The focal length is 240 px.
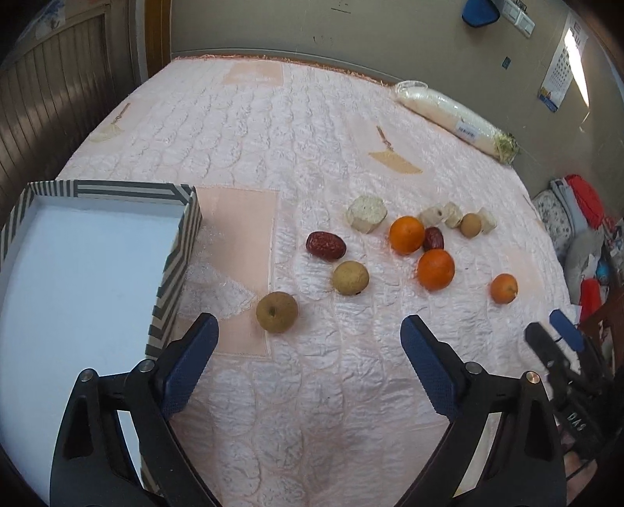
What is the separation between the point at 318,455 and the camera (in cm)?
10.9

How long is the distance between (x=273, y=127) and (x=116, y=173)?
0.597 ft

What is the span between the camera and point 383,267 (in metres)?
0.185

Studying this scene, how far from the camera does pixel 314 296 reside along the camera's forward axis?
161mm

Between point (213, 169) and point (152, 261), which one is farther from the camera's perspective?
point (213, 169)

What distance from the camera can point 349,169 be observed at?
0.236m

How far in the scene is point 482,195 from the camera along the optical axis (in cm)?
29.4

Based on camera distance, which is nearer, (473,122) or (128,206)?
(128,206)

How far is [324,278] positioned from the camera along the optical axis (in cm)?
16.9

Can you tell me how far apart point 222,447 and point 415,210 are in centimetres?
25.9

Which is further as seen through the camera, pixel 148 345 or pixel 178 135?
pixel 178 135

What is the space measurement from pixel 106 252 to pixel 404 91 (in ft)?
1.643

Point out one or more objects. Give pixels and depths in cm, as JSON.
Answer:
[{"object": "wrapped radish", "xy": [449, 117], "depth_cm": 34.3}, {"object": "quilted bed", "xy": [312, 129], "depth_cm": 26.2}, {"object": "striped box", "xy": [172, 273], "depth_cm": 11.9}]

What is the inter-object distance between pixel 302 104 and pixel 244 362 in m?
0.321

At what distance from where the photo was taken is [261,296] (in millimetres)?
153

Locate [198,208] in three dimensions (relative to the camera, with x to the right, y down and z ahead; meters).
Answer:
(-0.077, -0.032, 0.154)

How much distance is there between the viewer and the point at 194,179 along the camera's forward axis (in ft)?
0.616

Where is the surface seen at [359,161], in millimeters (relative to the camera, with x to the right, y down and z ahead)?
(57, -103, 247)
